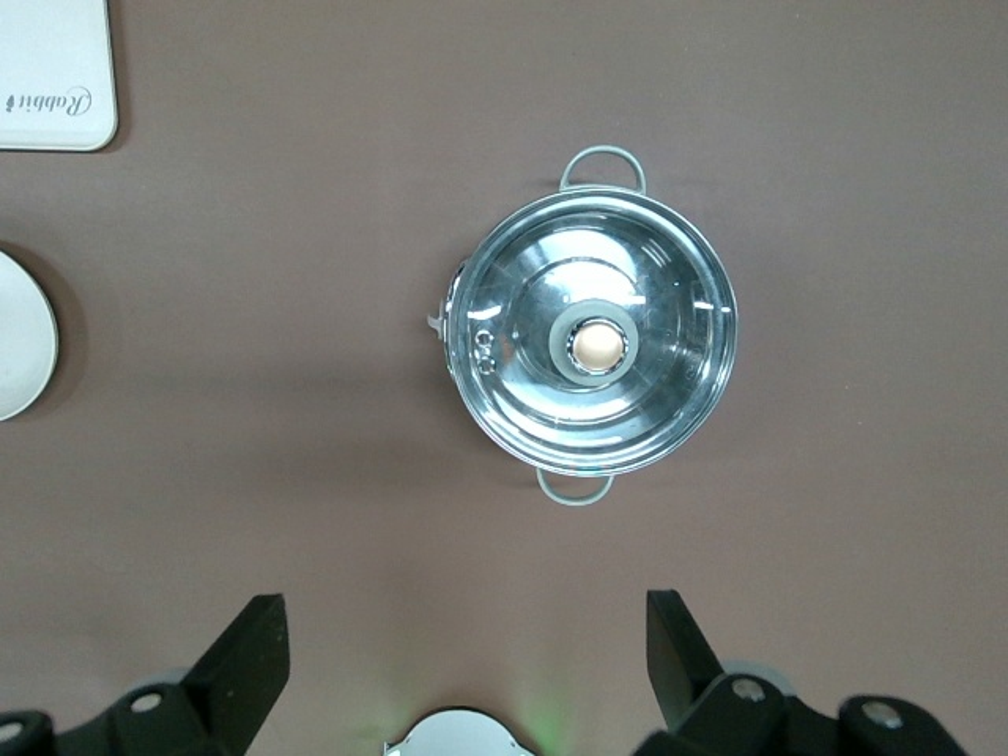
If the pot located at (583, 323) stays put, which way does the plate located at (29, 342) go to reach it, right or left?
Answer:
right
Does the pot located at (583, 323) exceed the width that fits between gripper fingers opened to 20 cm?
Answer:
Yes
